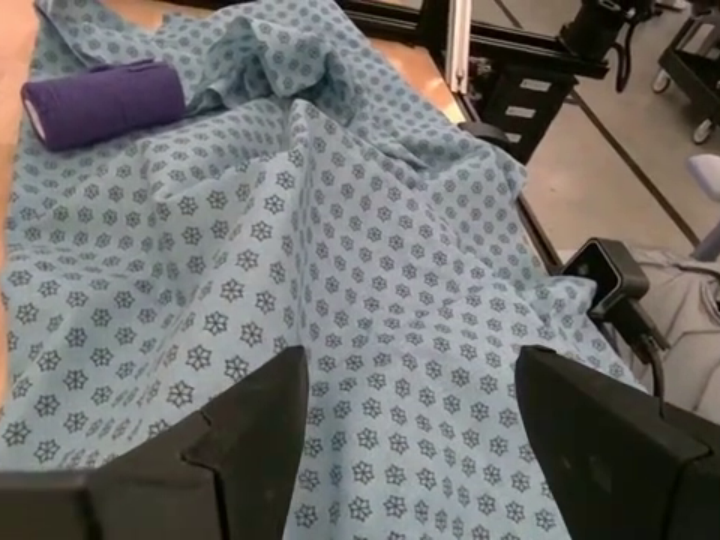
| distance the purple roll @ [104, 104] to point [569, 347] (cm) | 36.0 |
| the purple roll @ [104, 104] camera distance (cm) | 34.8 |
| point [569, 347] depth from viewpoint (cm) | 30.5 |
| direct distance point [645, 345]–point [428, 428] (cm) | 17.1 |
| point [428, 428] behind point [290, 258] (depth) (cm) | 3.7 |
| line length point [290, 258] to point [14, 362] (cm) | 14.4 |
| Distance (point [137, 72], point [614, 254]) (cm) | 37.3 |
